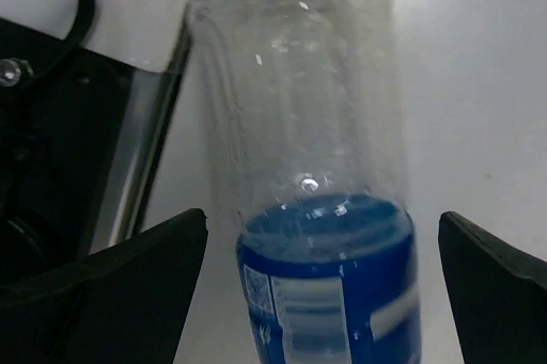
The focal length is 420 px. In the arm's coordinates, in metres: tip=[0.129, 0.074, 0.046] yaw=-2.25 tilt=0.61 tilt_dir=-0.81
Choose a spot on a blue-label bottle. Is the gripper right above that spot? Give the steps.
Blue-label bottle: pixel (325, 234)
Spot straight below the gripper: (320, 219)
Offset right in the picture ≈ 0.001 m
Offset up in the picture ≈ 0.006 m (as if seen from straight overhead; perspective puts the point's pixel below the landing spot)
Picture right, in the arm's axes = (cos(yaw), sin(yaw)) = (cos(-2.25), sin(-2.25)) = (-0.628, -0.778)
Picture up, in the arm's axes = (-sin(yaw), cos(yaw)) = (0.778, -0.628)
Move = offset right · picture right + offset up · picture up = 0.001 · (-0.628, -0.778) + 0.006 · (0.778, -0.628) = (0.004, -0.005) m
Target = tip + move = (0.129, 0.074) + (0.004, -0.005) = (0.133, 0.069) m
Distance to move = √(0.004² + (-0.005)²) = 0.006 m
Lined up (within 0.02 m)? 0.006 < 0.02, so yes
